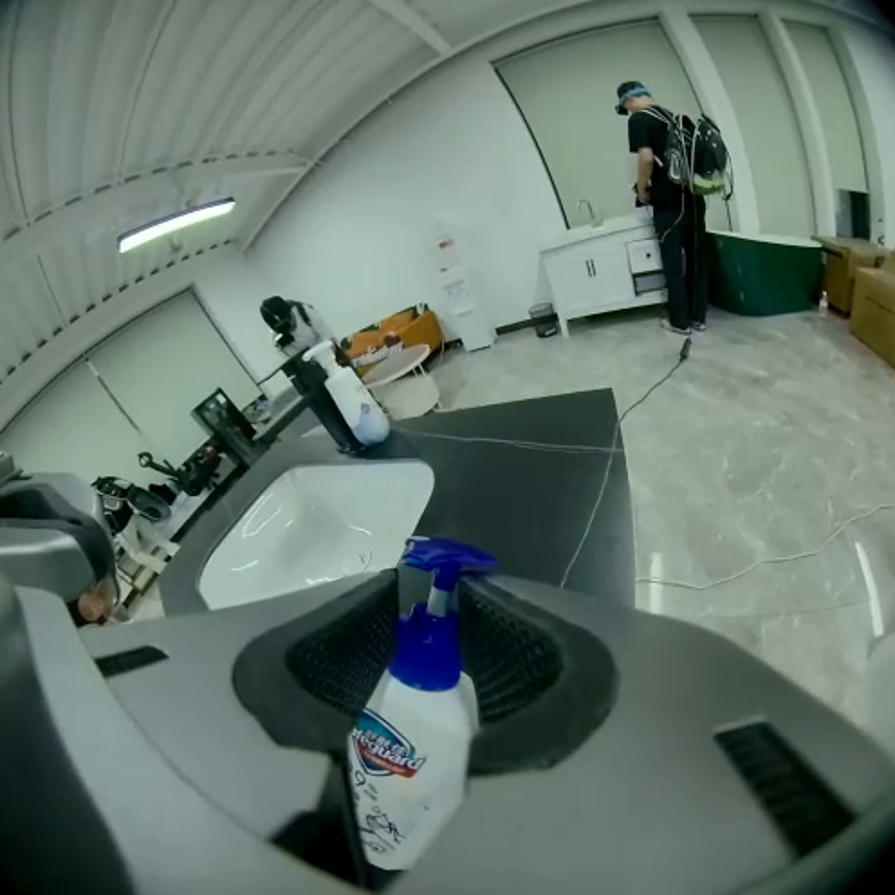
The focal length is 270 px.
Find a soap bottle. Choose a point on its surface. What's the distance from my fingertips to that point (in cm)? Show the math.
Where the fingertips would meet: at (409, 566), depth ≈ 10.7 cm
Soap bottle: at (352, 396), depth ≈ 38.7 cm
Forward = object depth − fingertip depth = 38.7 − 10.7 = 28.0 cm
Right of the fingertips ≈ -10.0 cm
Down from the fingertips ≈ -11.5 cm
Straight-line distance = √(forward² + right² + down²) = √(28.0² + (-10.0)² + (-11.5)²) = 31.9 cm
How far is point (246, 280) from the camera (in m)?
3.243
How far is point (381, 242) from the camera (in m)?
2.594
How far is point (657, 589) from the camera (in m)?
0.636
